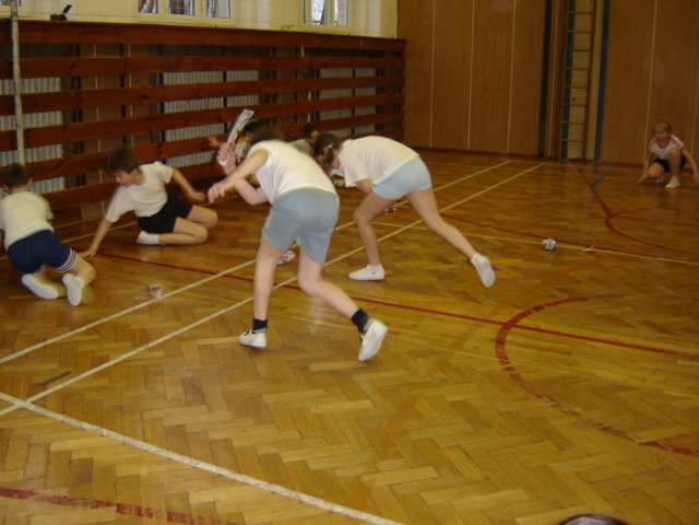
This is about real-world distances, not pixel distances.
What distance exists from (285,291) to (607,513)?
294cm

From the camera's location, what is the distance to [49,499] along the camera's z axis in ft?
9.02

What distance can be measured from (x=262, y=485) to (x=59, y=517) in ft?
2.22

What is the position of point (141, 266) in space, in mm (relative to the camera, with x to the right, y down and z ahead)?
(-1510, 28, 5891)

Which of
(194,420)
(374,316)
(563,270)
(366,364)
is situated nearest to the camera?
(194,420)

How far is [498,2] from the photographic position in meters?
12.7

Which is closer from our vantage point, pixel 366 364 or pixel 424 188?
pixel 366 364

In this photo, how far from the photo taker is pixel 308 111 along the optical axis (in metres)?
10.6

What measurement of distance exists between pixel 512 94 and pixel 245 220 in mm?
6804

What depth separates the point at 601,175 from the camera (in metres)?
11.0

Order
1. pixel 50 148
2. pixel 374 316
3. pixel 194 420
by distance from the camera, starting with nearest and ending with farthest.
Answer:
pixel 194 420, pixel 374 316, pixel 50 148

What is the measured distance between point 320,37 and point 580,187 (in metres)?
3.94

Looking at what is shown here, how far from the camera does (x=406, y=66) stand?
1375 centimetres

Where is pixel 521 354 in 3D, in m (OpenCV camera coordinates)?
(0.88, 0.47, 4.16)

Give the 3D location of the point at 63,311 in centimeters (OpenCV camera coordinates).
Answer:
(-170, 29, 484)

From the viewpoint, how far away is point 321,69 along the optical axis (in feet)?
36.3

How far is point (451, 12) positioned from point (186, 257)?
28.0 ft

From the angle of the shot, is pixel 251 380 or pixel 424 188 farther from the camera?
pixel 424 188

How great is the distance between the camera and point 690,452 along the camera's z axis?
314 cm

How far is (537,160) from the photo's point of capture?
496 inches

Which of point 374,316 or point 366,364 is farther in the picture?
point 374,316

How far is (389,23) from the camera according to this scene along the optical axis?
13422 millimetres

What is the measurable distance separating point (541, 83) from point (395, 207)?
5507mm
